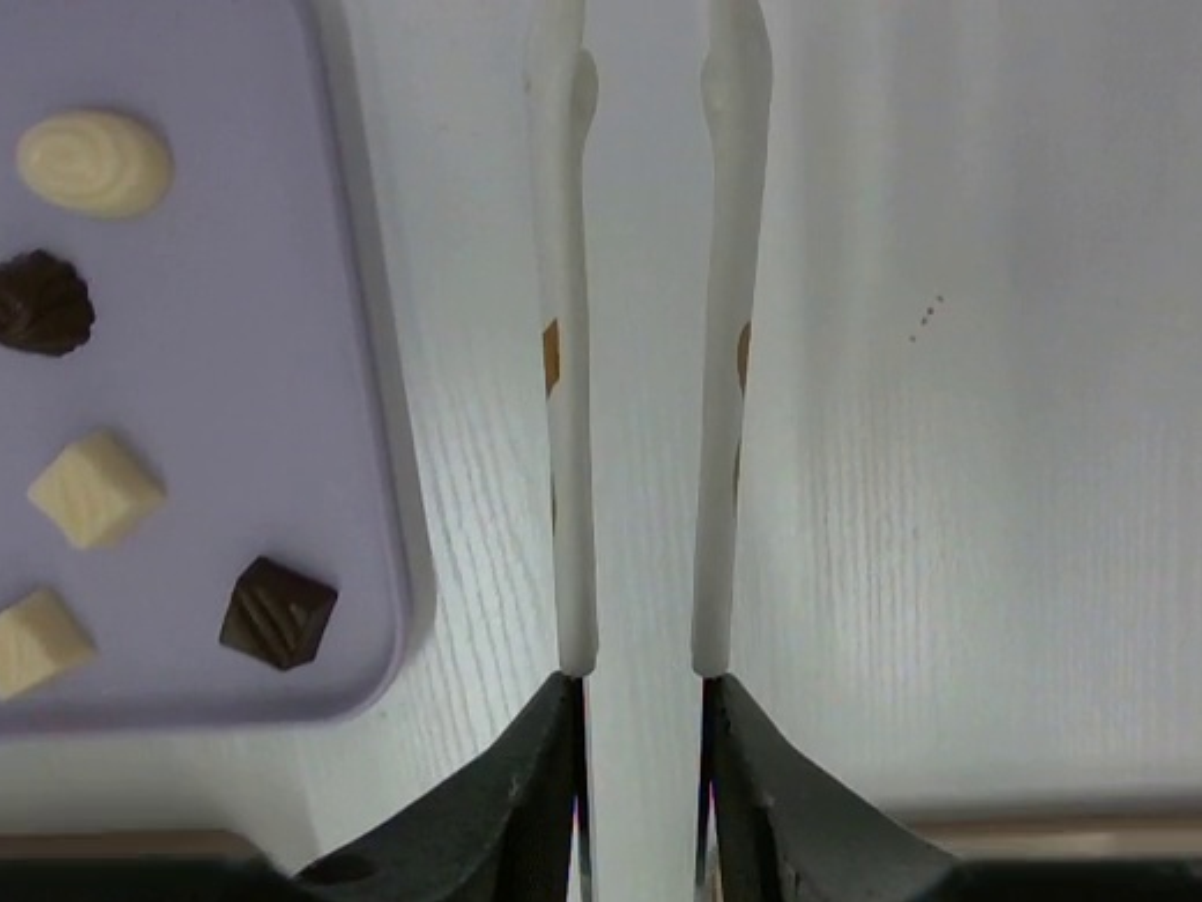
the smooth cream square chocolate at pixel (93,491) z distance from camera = 260 millimeters.
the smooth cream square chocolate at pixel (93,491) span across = 28 millimeters.
